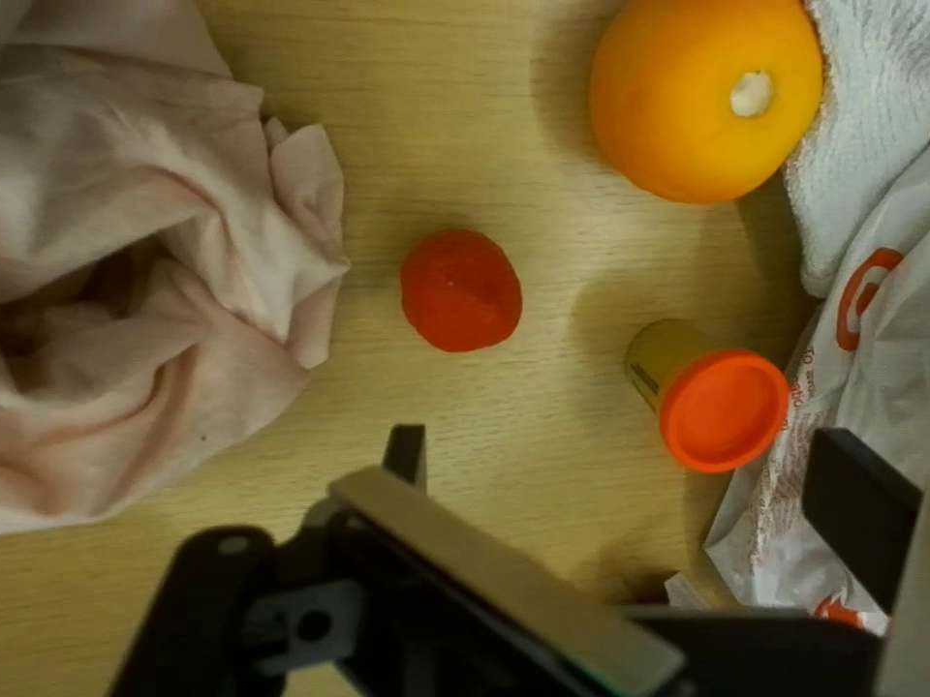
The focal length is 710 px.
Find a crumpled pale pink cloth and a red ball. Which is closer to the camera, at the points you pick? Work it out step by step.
Crumpled pale pink cloth: at (152, 338), depth ≈ 20.8 cm
Red ball: at (462, 290), depth ≈ 23.9 cm
Comparison: 20.8 < 23.9
Closer: crumpled pale pink cloth
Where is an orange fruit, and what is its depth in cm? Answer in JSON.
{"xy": [704, 97], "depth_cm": 21.0}
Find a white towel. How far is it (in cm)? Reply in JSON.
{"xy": [868, 127], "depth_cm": 25.9}
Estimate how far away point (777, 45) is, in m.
0.21
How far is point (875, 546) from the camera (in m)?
0.13
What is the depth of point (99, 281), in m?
0.23
